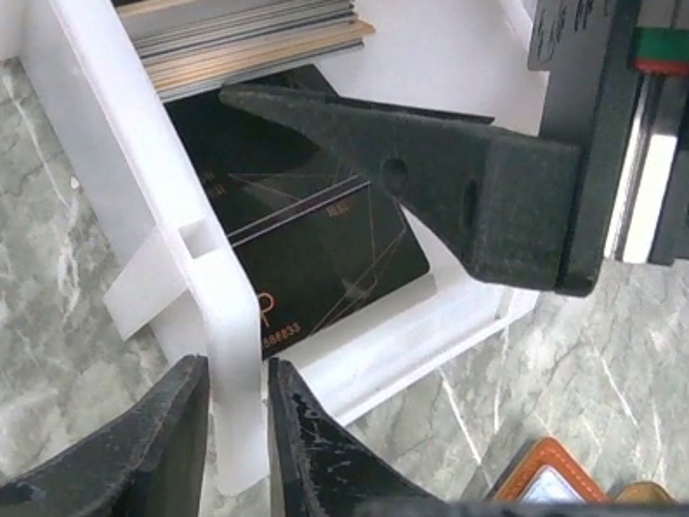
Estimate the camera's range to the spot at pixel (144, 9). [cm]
Approximately 19.2 cm.
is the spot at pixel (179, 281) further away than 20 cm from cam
Nope.
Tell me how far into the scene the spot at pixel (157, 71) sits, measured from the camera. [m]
Approximately 0.201 m.
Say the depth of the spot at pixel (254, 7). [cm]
Approximately 20.6 cm.
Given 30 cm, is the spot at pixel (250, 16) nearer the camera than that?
Yep.
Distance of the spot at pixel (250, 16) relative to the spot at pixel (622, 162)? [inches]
Approximately 5.1 in.
